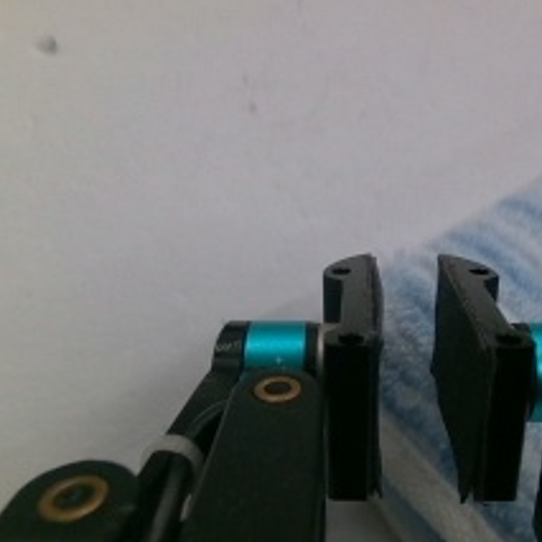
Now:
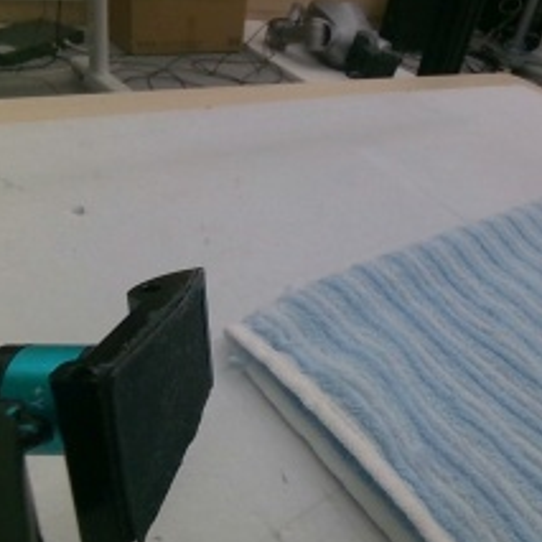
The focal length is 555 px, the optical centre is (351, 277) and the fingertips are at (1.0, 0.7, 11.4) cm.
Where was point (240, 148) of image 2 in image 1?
out of view
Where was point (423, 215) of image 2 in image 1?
out of view
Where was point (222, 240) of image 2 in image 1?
[276, 105]
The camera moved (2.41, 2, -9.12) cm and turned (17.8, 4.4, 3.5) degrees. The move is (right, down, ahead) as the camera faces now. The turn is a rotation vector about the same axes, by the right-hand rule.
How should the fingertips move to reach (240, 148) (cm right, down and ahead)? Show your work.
Same point in image 1: out of view, so can't triangulate
Depth ≈ 33.4 cm
Right of the camera = (x − centre x) × depth ÷ focal length = (240 − 351) × 33.4 ÷ 555 = -6.7 cm
Down from the camera = (y − centre y) × depth ÷ focal length = (148 − 277) × 33.4 ÷ 555 = -7.8 cm
Offset = (right, down, depth) − fingertips = (-6.7, -7.8, 33.4) − (1.0, 0.7, 11.4) = (-7.7, -8.5, 22.0) cm
If I closed now, would that point be between the fingertips? no
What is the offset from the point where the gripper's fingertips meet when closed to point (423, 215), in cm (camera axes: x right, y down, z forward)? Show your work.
Same point in image 1: out of view, so can't triangulate
Depth ≈ 32.3 cm
Right of the camera = (x − centre x) × depth ÷ focal length = (423 − 351) × 32.3 ÷ 555 = 4.2 cm
Down from the camera = (y − centre y) × depth ÷ focal length = (215 − 277) × 32.3 ÷ 555 = -3.6 cm
Offset = (right, down, depth) − fingertips = (4.2, -3.6, 32.3) − (1.0, 0.7, 11.4) = (3.2, -4.3, 20.9) cm
If I closed now, would that point be between the fingertips? no
